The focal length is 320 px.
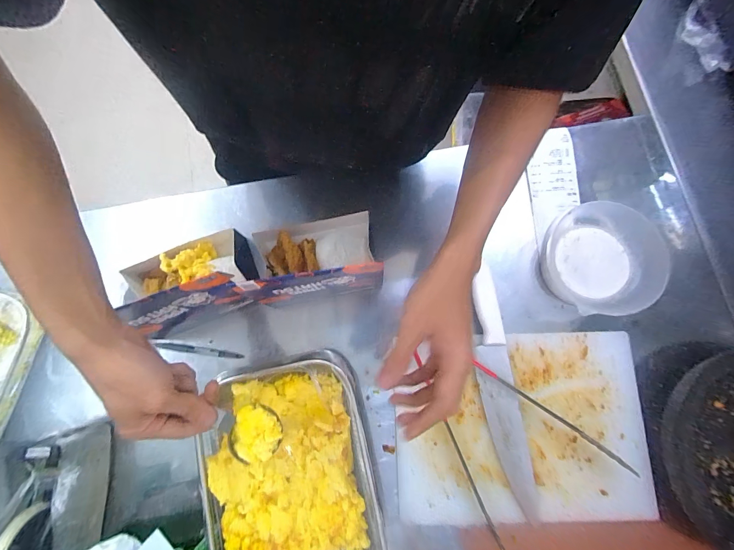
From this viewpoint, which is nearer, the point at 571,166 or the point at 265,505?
the point at 265,505

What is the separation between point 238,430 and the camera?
34.4 cm

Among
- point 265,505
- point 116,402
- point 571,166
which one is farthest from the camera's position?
point 571,166

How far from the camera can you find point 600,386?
1.566ft

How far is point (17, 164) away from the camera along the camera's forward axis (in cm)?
24.7

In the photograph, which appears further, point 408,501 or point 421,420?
point 408,501

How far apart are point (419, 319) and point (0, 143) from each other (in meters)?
0.349

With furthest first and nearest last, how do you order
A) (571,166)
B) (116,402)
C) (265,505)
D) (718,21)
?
(718,21), (571,166), (265,505), (116,402)

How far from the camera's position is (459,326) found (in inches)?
11.51

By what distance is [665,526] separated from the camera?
1.529 feet

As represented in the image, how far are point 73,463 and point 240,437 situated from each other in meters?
0.285

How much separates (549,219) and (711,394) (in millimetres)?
320

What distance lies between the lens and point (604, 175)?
1055mm

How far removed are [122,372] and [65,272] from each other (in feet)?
0.310

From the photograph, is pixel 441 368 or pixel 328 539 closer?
pixel 441 368

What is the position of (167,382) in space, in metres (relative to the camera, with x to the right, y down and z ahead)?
(-0.186, 0.100, 0.302)

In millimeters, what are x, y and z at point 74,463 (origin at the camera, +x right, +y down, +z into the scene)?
(-391, 251, 433)

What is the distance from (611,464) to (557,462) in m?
0.073

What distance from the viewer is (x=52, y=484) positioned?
415 mm

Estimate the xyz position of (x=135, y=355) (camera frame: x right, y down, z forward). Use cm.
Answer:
(-21.1, 7.3, 29.5)

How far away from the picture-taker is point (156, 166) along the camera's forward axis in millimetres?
541

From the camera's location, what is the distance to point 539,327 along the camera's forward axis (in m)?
0.571

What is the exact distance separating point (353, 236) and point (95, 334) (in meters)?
0.315
